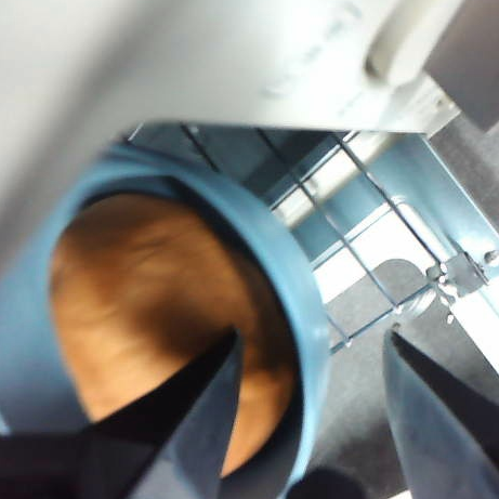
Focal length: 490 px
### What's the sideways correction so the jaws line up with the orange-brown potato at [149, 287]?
Approximately 4.4cm to the left.

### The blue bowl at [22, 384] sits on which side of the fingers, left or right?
I'm going with left.

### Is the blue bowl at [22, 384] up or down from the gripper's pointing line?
The gripper should go down.

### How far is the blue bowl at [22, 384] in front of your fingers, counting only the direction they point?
About 1.2cm.

